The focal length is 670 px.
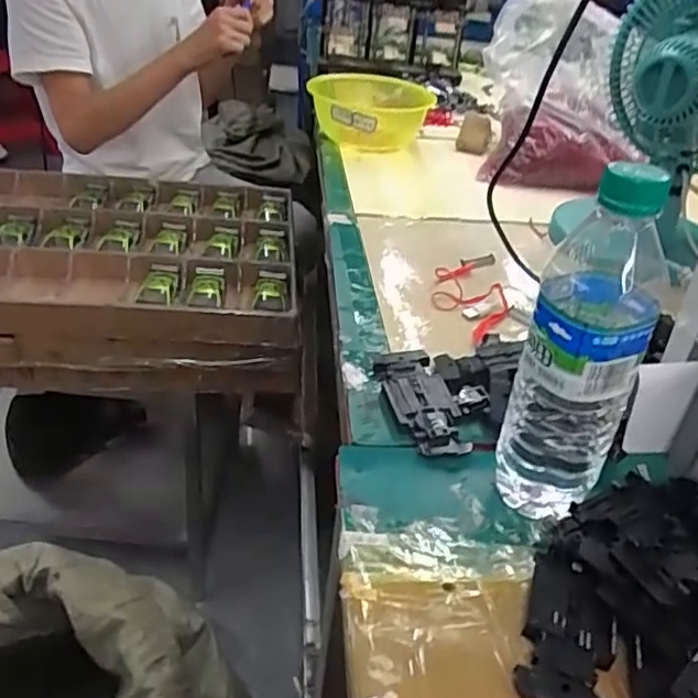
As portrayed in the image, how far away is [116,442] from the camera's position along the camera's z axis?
1.366m

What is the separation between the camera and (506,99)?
1.003 m

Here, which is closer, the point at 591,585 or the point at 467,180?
the point at 591,585

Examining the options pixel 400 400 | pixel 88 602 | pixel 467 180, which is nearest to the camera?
pixel 400 400

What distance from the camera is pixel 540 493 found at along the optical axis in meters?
0.457

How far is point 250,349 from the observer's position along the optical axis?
92.9 centimetres

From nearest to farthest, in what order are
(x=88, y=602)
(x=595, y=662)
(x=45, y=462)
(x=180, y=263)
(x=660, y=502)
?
(x=595, y=662) → (x=660, y=502) → (x=88, y=602) → (x=180, y=263) → (x=45, y=462)

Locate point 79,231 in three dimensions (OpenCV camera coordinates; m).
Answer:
(-0.427, -0.186, 1.066)

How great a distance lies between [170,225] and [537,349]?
0.836 m

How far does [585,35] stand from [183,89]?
2.143 ft

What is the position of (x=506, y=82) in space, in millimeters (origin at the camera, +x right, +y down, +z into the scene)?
(233, -394, 993)

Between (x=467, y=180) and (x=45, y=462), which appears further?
(x=45, y=462)

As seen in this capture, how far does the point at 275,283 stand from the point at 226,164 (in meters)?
0.901

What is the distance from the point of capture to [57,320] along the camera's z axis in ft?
2.818

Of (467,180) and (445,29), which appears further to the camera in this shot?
(445,29)

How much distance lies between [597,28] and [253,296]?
658 mm

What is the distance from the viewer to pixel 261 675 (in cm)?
121.1

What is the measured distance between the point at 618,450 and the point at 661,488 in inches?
1.44

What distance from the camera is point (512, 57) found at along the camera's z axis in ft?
3.326

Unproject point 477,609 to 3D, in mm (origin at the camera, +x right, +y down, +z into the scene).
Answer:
(72, 146, 377)

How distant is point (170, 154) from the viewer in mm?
1265

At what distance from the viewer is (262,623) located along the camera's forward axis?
1270 mm

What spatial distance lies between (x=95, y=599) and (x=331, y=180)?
572mm
